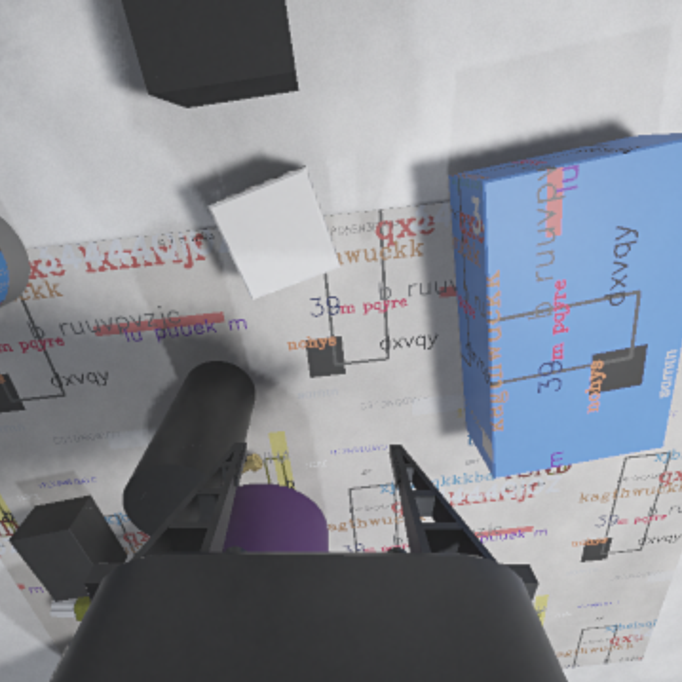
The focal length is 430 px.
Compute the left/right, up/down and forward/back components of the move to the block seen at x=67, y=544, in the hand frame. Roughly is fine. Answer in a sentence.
That's 14 cm left, 10 cm down and 4 cm forward.
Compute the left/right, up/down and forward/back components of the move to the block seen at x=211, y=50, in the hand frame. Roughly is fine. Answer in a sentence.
That's 3 cm left, 12 cm up and 3 cm forward.
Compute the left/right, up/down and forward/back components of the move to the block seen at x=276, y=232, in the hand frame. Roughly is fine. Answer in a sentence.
That's 1 cm left, 7 cm up and 4 cm forward.
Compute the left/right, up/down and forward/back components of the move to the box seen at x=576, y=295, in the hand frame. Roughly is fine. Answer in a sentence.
That's 10 cm right, 4 cm up and 4 cm forward.
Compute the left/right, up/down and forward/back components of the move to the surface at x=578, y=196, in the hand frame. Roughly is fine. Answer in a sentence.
That's 9 cm right, 8 cm up and 4 cm forward.
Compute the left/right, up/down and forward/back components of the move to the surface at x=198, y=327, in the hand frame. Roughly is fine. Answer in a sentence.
That's 6 cm left, 2 cm up and 7 cm forward.
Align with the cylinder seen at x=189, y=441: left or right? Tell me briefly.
Hmm, left.
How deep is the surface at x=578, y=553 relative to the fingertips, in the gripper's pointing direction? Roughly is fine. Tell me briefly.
8 cm.
